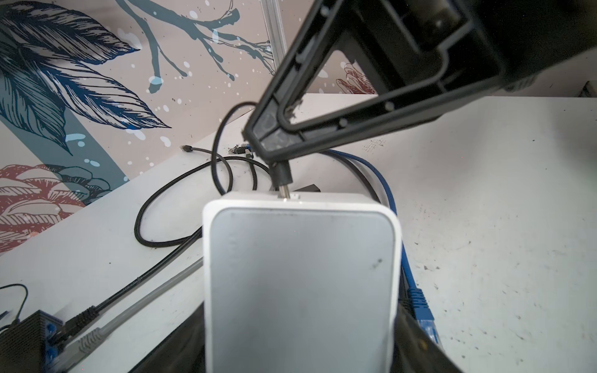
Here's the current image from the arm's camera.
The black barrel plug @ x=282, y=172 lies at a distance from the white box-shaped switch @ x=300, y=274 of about 34mm.
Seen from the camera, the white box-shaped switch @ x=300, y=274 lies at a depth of 71mm.
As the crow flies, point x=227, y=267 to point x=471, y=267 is 217mm.
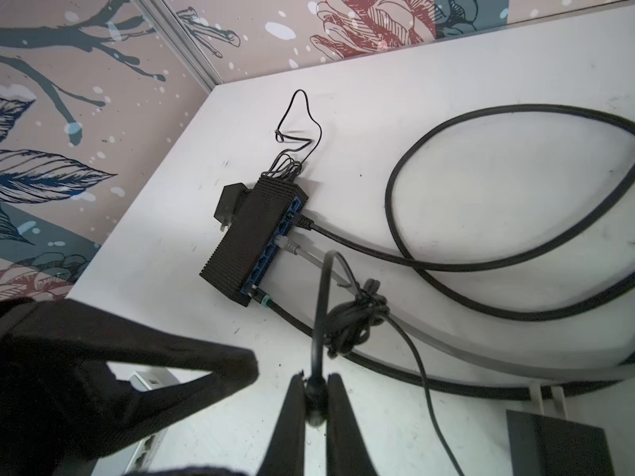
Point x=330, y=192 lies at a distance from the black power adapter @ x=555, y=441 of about 257mm.
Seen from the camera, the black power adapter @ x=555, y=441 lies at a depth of 137mm.
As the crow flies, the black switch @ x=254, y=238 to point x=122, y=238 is 370mm.
